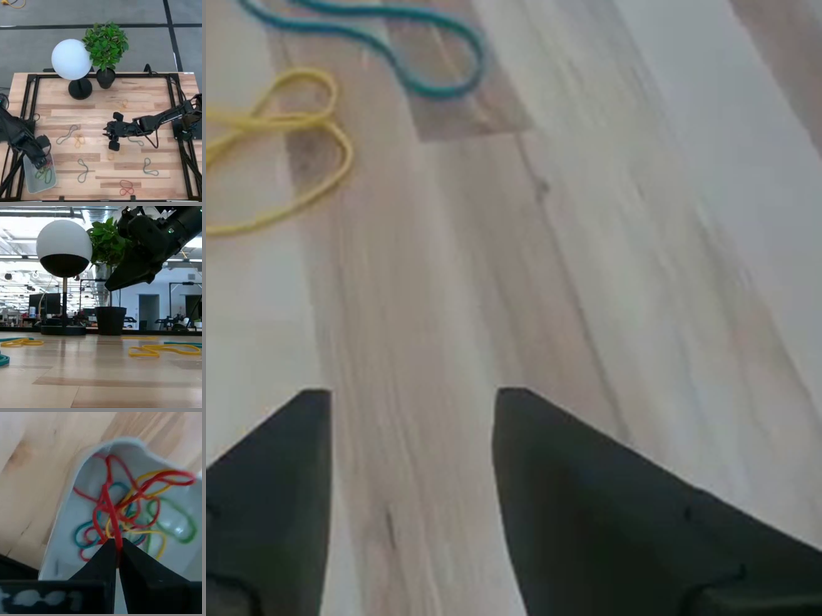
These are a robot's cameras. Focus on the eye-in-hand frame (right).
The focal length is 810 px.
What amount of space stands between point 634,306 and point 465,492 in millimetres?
77

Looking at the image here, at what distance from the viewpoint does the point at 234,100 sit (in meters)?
0.26

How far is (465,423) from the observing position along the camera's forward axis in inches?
8.61

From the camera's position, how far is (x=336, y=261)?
9.27 inches

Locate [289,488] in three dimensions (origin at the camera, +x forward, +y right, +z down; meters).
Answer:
(0.073, -0.021, 0.017)

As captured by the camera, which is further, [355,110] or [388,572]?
[355,110]

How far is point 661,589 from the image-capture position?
2.65 inches

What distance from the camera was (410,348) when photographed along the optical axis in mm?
226

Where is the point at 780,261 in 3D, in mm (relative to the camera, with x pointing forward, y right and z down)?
(267, 79, -14)

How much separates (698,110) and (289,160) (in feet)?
0.47

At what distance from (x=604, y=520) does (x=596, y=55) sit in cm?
24.9

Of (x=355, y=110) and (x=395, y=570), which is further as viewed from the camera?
(x=355, y=110)

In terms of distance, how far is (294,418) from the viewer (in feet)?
0.30

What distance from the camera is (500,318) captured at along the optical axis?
0.778 ft

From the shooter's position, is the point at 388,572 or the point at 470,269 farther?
the point at 470,269

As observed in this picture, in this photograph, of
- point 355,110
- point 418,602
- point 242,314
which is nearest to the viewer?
point 418,602

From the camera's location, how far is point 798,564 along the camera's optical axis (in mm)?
68

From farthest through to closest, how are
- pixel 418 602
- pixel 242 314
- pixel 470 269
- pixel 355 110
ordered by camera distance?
pixel 355 110
pixel 470 269
pixel 242 314
pixel 418 602

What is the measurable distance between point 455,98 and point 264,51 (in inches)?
2.76

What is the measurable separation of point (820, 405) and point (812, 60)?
0.455 feet

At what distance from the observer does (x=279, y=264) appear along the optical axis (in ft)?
0.76

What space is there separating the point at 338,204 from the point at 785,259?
13.8cm

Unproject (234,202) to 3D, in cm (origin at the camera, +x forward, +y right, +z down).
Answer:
(23.8, -8.7, -3.3)
